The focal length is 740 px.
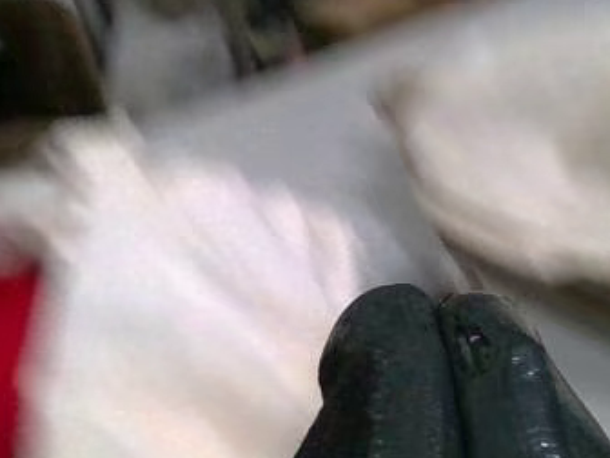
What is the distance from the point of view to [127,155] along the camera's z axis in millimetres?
355

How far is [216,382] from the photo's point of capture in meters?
0.206

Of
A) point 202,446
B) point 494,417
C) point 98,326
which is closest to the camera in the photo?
point 494,417

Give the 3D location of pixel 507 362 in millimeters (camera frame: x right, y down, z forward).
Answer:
(20, 13, 72)

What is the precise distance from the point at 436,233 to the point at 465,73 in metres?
0.083

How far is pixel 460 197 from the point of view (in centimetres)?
31.0

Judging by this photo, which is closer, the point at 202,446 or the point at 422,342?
the point at 422,342

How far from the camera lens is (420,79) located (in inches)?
15.50

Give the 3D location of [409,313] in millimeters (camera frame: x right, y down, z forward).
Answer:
(12, 10, 82)

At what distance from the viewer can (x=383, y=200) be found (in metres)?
0.380

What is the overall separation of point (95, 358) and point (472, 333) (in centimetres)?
15.8

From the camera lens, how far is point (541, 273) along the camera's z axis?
0.263 metres

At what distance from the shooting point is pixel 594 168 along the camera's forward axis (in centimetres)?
27.9

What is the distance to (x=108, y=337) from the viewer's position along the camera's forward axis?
0.732 ft

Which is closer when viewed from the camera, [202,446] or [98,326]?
[202,446]

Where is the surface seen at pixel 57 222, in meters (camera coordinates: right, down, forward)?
(-0.093, -0.002, 0.286)

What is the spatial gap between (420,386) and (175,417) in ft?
0.437

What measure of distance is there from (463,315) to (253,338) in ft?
0.498

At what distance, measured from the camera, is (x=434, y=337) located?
0.258 feet

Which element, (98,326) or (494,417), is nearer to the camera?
(494,417)

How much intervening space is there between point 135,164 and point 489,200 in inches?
6.22

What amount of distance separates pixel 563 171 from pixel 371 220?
105 millimetres

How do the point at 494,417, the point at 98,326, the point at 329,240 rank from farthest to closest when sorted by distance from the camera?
the point at 329,240, the point at 98,326, the point at 494,417
